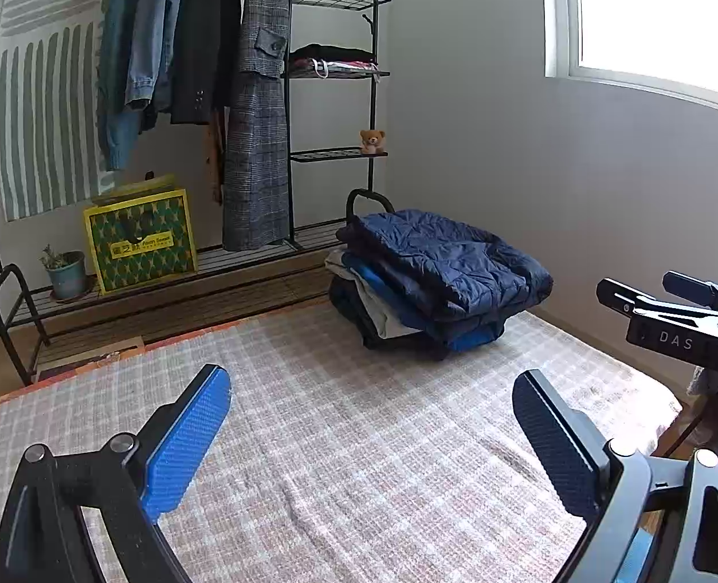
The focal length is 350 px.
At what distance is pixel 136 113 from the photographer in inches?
25.15

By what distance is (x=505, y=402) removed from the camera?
490 millimetres

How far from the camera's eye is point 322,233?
4.588 feet

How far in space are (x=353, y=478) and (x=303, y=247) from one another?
979 mm

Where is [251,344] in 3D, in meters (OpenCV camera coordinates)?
(-0.192, 0.096, 0.608)

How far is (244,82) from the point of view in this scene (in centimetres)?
75.8

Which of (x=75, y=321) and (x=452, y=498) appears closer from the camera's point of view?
(x=452, y=498)

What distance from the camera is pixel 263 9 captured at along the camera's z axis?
66.2cm

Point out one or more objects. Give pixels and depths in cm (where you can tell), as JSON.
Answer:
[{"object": "thin black metal rack", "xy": [333, 76]}, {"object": "woven checked cloth", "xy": [367, 460], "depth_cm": 40.3}, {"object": "quilted navy jacket", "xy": [447, 265], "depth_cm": 56.3}]

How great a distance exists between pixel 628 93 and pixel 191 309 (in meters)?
1.681

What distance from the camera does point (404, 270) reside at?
553 mm

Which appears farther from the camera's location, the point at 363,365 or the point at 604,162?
the point at 604,162

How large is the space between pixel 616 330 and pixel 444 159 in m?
1.012

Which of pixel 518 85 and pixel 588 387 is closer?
pixel 588 387

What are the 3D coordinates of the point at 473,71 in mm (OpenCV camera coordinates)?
(464, -887, 1182)

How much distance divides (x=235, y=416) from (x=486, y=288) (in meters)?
0.411

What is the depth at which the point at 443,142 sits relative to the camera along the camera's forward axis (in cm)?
143.2

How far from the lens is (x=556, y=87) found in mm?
934
